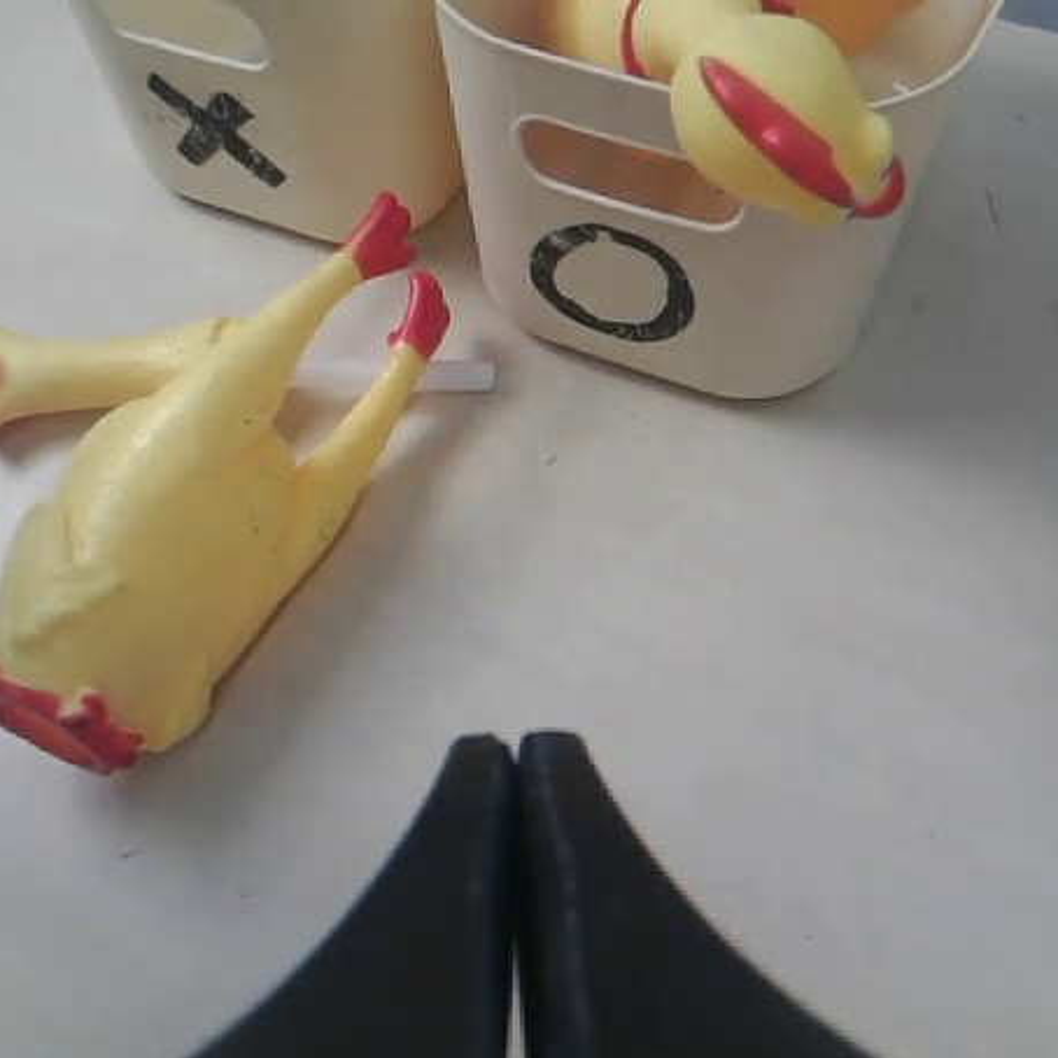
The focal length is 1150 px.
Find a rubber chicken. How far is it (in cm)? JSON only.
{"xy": [185, 523], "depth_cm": 34.7}
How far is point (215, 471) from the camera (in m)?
0.355
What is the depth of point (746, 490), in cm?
42.5
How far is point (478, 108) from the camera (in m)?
0.374
